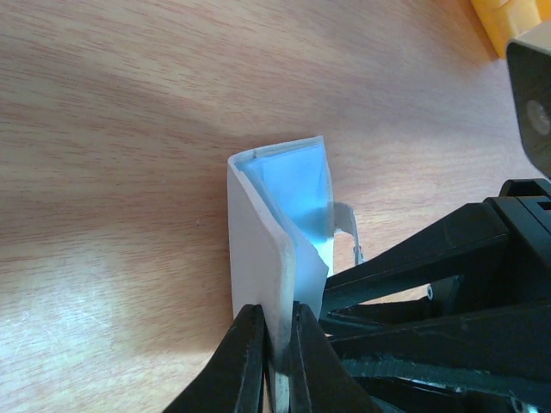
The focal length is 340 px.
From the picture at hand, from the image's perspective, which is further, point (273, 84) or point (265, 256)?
point (273, 84)

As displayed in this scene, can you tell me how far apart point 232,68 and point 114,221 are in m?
0.083

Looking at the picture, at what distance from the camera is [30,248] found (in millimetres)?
113

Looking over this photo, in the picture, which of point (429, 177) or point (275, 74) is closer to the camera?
point (275, 74)

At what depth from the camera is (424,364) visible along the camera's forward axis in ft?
0.289

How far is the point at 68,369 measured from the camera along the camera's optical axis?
126 mm

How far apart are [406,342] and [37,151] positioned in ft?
0.423

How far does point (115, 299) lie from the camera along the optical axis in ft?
0.439

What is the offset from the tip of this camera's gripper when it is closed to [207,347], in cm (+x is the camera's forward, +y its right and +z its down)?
(7.0, -3.3, 3.7)

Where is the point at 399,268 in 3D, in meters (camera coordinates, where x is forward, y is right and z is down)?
(0.115, 0.043, 0.022)

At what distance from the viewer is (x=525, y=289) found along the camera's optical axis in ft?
0.342

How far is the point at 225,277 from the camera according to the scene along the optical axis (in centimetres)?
16.6

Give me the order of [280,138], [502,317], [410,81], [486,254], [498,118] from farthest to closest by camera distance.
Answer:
[498,118] > [410,81] > [280,138] > [486,254] > [502,317]

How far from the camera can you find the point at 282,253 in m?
0.081

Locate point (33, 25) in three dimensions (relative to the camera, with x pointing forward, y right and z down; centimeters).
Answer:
(10.5, -7.5, -5.6)

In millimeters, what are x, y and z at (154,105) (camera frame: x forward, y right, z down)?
(132, -47, -39)

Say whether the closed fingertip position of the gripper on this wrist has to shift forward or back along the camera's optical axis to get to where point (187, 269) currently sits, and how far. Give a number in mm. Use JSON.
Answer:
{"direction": "forward", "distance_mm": 57}

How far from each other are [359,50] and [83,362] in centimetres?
21.4

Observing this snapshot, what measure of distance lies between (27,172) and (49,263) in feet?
0.106

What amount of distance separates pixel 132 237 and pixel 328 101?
0.129m

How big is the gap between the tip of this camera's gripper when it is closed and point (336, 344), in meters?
0.021

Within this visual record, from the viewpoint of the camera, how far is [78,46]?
11.3cm

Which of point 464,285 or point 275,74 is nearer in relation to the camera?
point 464,285

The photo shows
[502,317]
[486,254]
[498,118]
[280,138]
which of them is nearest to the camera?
[502,317]

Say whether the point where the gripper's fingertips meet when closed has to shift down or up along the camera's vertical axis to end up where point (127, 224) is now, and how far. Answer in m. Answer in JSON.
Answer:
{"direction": "up", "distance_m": 0.026}

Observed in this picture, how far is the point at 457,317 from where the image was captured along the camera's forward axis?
0.093 meters

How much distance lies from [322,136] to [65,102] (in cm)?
12.9
